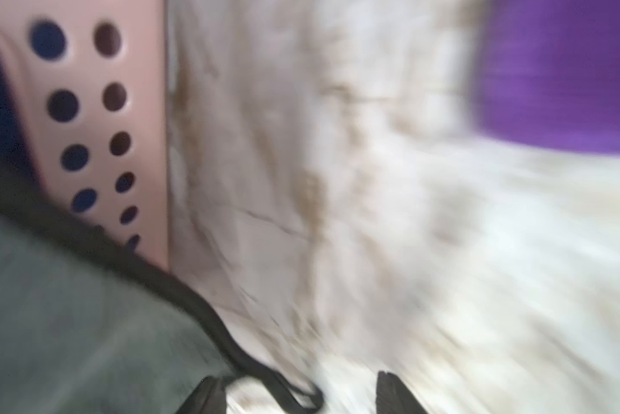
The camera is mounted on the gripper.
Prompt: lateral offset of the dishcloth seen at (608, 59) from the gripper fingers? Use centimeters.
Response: 5.5cm right

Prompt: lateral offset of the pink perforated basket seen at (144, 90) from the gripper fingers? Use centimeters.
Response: 4.9cm left

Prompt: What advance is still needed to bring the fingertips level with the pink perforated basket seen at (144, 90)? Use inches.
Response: 1.4in

